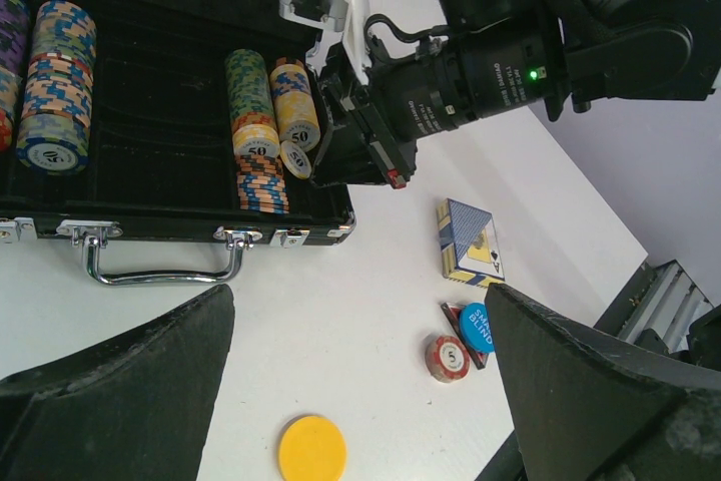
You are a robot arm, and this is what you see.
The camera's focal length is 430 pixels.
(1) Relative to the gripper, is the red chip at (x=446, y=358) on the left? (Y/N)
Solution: N
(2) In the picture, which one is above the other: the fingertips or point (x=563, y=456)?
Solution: the fingertips
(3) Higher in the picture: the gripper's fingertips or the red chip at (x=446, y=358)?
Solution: the gripper's fingertips
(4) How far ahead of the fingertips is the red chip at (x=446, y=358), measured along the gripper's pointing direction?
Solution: 8.2cm
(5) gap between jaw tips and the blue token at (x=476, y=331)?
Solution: 28.9cm
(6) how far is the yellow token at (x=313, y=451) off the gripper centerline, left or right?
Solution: left: 3.4cm
